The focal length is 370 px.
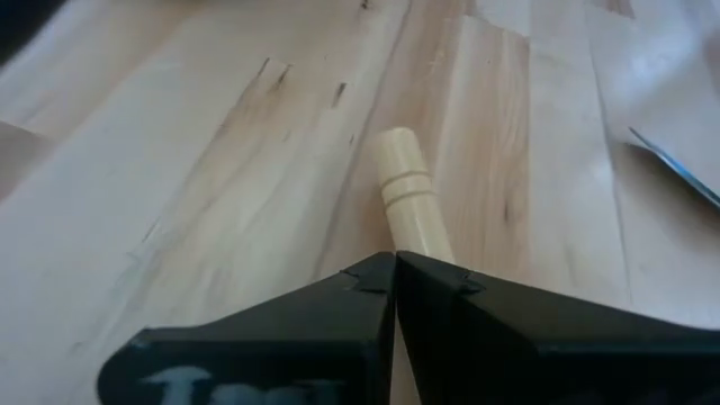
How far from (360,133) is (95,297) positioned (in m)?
0.109

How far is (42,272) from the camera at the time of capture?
104mm

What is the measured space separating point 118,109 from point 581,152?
0.678 feet

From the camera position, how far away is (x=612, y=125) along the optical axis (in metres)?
0.198

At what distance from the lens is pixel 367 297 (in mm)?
55

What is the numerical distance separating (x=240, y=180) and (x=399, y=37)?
0.124 metres

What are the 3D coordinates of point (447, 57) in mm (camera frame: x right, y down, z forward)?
(46, -81, 198)

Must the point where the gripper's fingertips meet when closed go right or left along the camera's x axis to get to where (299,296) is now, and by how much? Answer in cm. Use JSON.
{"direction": "left", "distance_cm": 2.0}

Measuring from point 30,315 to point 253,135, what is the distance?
8.8 cm

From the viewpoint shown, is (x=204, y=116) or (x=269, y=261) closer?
(x=269, y=261)

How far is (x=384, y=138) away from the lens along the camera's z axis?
0.138m

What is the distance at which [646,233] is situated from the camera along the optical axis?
6.38 inches

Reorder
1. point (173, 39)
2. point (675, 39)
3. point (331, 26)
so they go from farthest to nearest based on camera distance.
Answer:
point (675, 39), point (331, 26), point (173, 39)

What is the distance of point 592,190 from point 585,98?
69 millimetres

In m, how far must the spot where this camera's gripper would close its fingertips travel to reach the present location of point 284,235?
0.041

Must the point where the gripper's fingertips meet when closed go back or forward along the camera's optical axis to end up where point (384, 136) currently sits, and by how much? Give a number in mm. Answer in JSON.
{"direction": "forward", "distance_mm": 29}

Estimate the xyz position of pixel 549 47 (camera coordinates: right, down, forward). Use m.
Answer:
(0.117, -0.100, 0.227)

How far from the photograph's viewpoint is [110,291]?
10.5 cm

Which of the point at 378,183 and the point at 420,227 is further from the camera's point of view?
the point at 378,183

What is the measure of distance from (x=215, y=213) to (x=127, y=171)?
0.112 ft

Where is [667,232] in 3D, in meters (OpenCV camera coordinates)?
(0.140, 0.012, 0.165)

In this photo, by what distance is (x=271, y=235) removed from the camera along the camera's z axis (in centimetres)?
12.4

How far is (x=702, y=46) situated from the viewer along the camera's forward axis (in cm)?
27.4

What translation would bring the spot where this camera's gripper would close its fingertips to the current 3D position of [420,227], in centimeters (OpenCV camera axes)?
(0.9, -1.2, 1.0)

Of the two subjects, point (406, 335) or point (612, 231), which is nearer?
point (406, 335)

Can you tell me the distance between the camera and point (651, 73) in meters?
0.237

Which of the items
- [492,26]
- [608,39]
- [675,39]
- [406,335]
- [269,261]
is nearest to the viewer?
[406,335]
